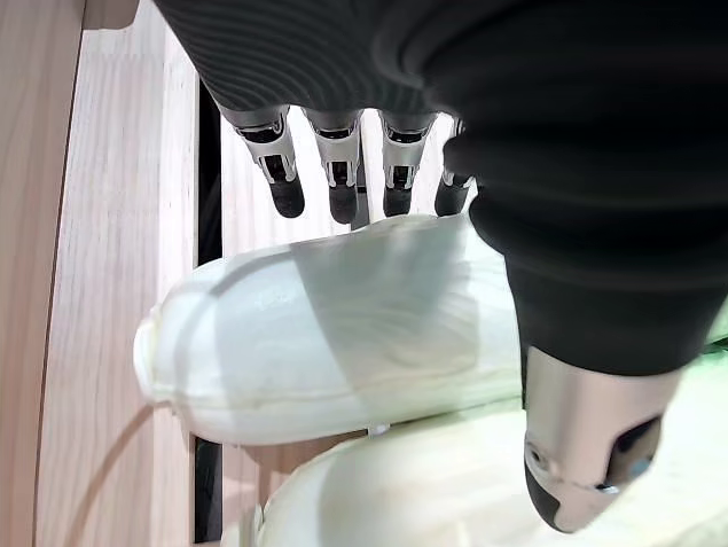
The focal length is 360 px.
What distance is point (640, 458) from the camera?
0.207 ft

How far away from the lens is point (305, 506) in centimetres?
11.3

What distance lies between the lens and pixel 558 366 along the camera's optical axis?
61 millimetres

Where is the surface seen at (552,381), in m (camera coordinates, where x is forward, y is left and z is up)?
(0.064, -0.034, -0.020)

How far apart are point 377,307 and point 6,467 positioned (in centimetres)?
18.6

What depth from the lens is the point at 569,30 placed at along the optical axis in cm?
4.0

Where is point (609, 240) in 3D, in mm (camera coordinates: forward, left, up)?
(48, -33, 4)

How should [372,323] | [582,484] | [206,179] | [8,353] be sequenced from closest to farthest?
1. [582,484]
2. [372,323]
3. [8,353]
4. [206,179]

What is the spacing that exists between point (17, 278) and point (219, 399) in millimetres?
140

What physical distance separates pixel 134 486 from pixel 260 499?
0.061 metres

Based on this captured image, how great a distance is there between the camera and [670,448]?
0.396ft

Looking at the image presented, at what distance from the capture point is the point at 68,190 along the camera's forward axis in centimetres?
21.1

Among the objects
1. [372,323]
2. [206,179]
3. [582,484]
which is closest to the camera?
[582,484]

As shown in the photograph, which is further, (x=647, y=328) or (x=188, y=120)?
(x=188, y=120)

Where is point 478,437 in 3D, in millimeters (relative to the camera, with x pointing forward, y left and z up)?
(122, -40, -58)

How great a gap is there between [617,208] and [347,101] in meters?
0.061

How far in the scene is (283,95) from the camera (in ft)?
0.283

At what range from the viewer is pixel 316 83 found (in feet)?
0.256

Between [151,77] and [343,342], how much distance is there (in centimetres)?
21.6

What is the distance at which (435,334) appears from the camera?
0.120 m

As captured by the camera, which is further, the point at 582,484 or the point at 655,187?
the point at 582,484

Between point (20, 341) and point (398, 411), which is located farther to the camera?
point (20, 341)
